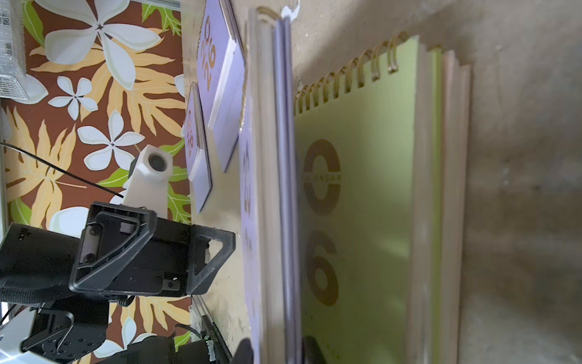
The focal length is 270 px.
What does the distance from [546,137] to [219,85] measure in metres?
0.348

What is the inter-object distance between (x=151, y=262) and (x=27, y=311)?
17.8 cm

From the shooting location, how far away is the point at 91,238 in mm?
214

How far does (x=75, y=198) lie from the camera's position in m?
0.635

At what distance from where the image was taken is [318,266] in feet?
0.477

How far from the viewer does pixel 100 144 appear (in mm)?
667

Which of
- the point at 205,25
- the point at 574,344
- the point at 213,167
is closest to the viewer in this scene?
the point at 574,344

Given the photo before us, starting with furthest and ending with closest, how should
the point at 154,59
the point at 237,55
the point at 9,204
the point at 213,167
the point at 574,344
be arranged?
1. the point at 154,59
2. the point at 9,204
3. the point at 213,167
4. the point at 237,55
5. the point at 574,344

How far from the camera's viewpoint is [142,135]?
716mm

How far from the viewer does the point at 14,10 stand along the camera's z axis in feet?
1.657

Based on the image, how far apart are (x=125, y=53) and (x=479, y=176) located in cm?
83.8

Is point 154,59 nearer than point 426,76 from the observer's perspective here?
No

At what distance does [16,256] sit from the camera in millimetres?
223

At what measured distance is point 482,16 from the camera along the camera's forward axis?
104mm

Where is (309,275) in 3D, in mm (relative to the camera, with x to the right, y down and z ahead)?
(10, 50, 155)

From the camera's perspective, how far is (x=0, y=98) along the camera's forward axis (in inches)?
22.39

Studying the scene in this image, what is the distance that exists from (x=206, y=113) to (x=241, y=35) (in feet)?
0.476

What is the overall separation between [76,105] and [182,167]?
280 millimetres

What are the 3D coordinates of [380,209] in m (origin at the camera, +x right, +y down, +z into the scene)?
(0.033, 0.010, 0.106)

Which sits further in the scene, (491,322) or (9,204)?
(9,204)

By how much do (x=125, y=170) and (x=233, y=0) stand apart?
1.760 ft

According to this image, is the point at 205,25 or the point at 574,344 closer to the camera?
the point at 574,344

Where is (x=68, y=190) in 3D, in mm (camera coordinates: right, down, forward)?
(-542, 20, 629)
